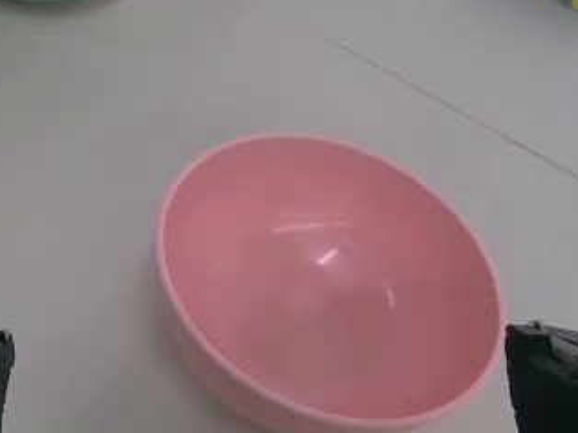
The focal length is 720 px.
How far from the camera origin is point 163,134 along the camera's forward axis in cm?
35.8

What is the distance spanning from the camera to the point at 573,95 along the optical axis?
0.516 meters

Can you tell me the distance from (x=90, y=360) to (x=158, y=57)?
0.197 meters

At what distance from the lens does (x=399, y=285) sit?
0.316 meters

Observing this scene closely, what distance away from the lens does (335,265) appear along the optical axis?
12.56 inches

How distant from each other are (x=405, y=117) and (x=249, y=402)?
24.6 cm

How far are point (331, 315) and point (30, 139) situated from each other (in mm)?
160

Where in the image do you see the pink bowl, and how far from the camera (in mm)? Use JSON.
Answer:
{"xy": [330, 285], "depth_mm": 312}

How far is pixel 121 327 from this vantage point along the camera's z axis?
0.277m

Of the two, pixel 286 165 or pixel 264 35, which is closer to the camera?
pixel 286 165

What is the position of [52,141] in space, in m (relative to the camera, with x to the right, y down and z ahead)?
(-0.111, -0.035, 0.331)

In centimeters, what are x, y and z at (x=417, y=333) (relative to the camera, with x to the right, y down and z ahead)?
(5.1, 4.8, 29.8)

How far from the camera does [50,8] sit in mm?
398

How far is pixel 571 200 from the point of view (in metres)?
0.434

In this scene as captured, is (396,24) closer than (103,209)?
No

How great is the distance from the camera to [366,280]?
0.320 metres

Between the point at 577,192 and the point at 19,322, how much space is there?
32.5cm
